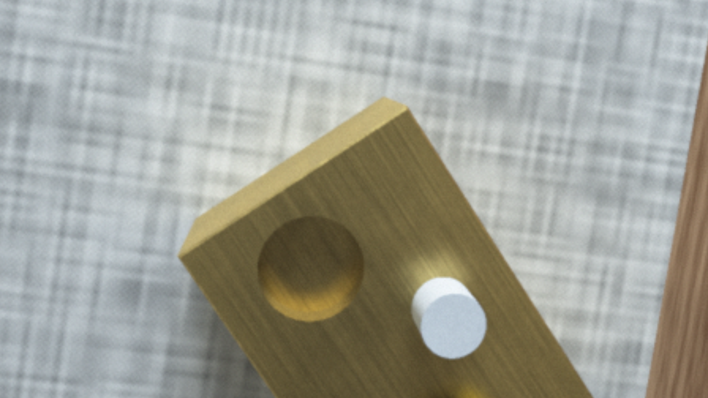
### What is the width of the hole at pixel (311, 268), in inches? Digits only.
0.8

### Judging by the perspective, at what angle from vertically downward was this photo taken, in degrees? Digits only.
10

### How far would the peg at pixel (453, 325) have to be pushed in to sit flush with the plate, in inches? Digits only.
0.5

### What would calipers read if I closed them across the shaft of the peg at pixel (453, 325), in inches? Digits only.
0.5

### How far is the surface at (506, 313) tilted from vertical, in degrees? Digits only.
90

